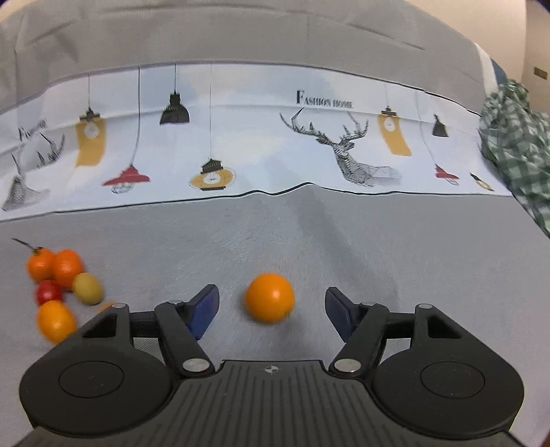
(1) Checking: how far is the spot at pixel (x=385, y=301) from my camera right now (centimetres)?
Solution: Roughly 20.6 centimetres
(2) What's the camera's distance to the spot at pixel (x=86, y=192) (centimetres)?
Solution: Roughly 31.1 centimetres
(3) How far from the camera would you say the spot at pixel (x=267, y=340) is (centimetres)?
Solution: Roughly 17.6 centimetres
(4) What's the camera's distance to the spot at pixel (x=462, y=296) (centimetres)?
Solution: Roughly 20.9 centimetres
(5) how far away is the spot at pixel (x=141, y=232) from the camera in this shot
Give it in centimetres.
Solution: Roughly 25.9 centimetres
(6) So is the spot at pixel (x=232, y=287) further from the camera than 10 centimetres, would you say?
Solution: Yes
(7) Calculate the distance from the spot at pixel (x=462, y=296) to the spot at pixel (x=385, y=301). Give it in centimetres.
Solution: Roughly 9.8 centimetres
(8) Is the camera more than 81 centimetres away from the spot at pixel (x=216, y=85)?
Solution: No
